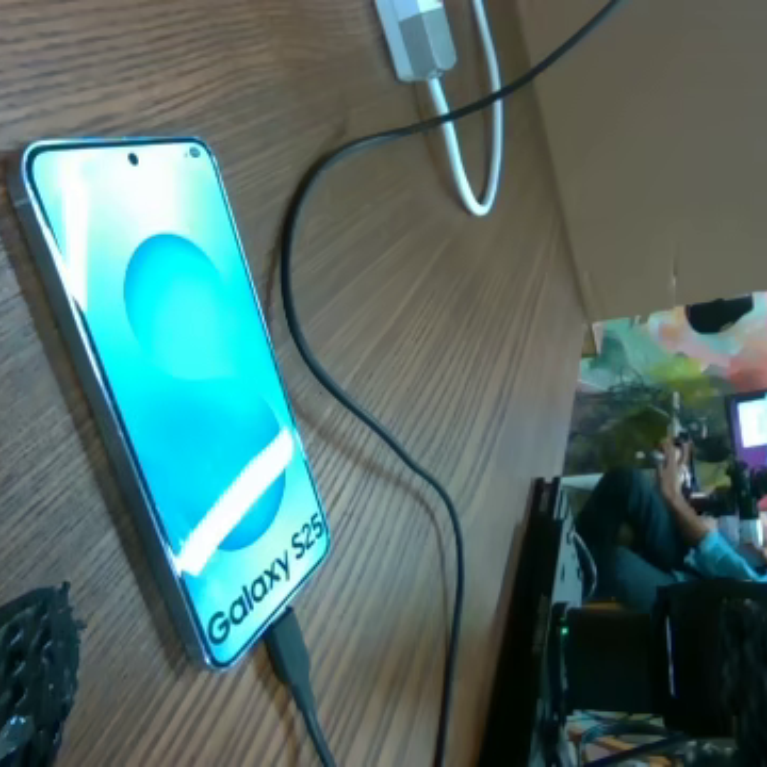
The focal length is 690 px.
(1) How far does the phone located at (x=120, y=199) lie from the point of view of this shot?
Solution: 17.8 cm
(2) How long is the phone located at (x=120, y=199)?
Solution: 14.4 cm
